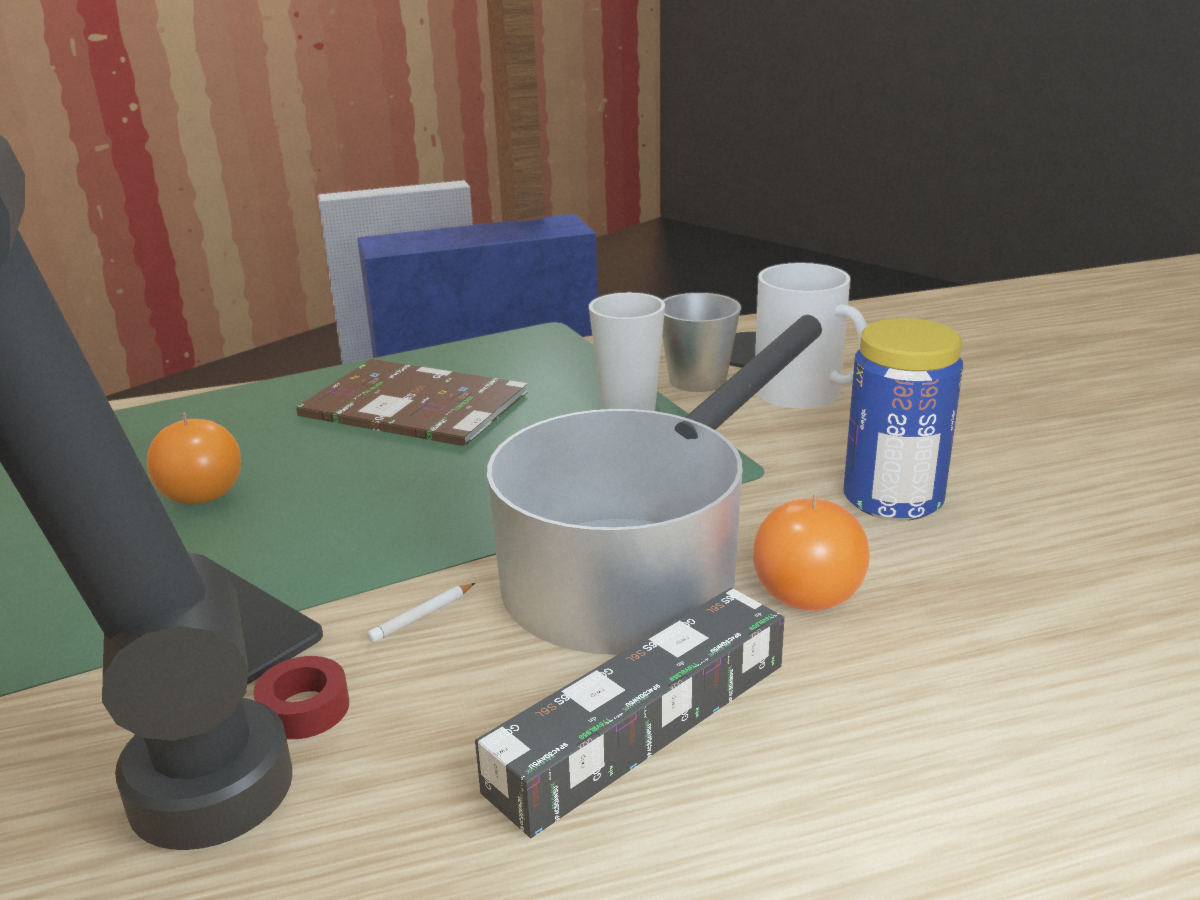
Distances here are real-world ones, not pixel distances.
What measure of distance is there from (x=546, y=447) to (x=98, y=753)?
349mm

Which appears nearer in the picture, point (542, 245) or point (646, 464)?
point (646, 464)

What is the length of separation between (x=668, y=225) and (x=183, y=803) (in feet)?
15.156

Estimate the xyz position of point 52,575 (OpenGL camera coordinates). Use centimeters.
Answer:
(-40.1, -9.2, -79.8)

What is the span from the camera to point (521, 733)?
579 millimetres

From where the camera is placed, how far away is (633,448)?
0.812 metres

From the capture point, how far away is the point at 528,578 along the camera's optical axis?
27.42 inches

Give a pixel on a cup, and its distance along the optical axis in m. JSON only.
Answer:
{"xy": [699, 340], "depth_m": 1.023}

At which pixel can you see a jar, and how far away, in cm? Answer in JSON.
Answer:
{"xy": [902, 418], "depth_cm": 79.1}

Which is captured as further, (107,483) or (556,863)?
(556,863)

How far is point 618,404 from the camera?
0.970 m

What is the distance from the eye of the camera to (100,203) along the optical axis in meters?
3.245

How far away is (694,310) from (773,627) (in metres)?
0.490

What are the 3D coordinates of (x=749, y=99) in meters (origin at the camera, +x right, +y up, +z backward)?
(0.623, 1.460, -4.537)

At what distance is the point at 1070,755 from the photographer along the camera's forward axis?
0.609 meters

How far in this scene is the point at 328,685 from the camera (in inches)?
25.63

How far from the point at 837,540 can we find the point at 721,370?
14.92 inches

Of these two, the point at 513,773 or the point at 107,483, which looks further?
the point at 513,773

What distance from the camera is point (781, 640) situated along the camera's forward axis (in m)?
0.673
